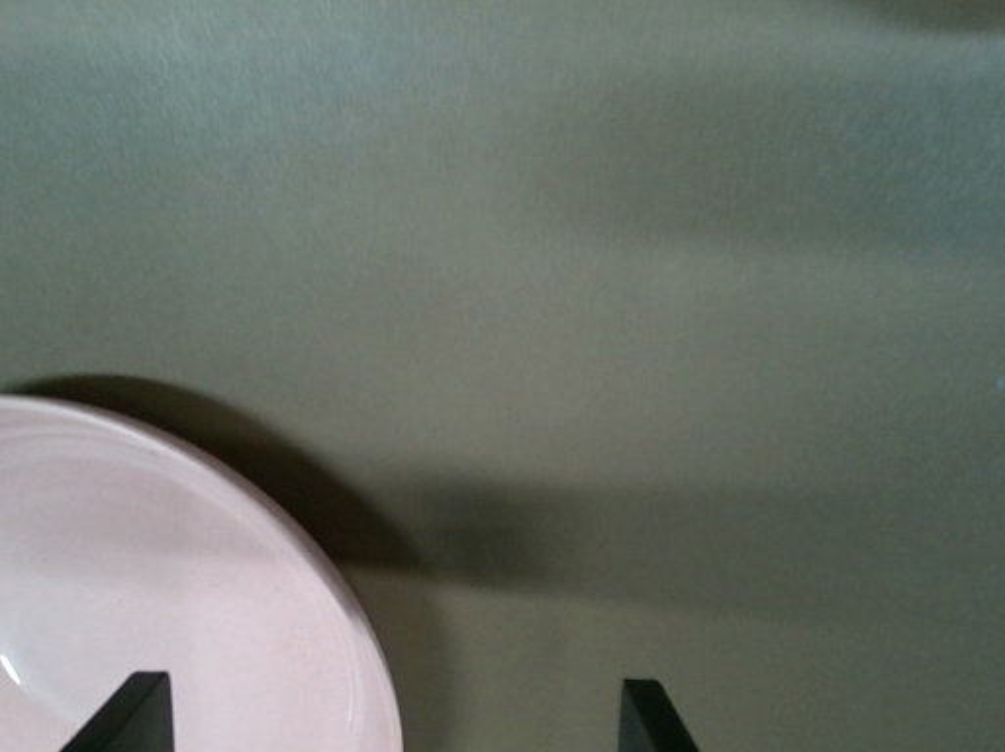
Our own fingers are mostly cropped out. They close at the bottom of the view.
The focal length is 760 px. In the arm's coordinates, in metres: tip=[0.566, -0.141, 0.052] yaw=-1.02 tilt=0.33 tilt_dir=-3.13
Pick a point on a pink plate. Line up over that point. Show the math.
Pink plate: pixel (18, 551)
Where the gripper would land: (441, 581)
Error right in the picture ~ -0.138 m
Error up in the picture ~ -0.002 m
Picture right, in the arm's axes = (cos(yaw), sin(yaw)) = (cos(-1.02), sin(-1.02)) = (0.523, -0.852)
Picture up, in the arm's axes = (-sin(yaw), cos(yaw)) = (0.852, 0.523)
Move = error right * picture right + error up * picture up = -0.138 * (0.523, -0.852) + (-0.002) * (0.852, 0.523) = (-0.074, 0.117) m
Target = tip + move = (0.566, -0.141) + (-0.074, 0.117) = (0.492, -0.024) m
Distance to move = sqrt((-0.074)**2 + 0.117**2) = 0.138 m
Lined up already (within 0.02 m)? 0.138 >= 0.02, so no
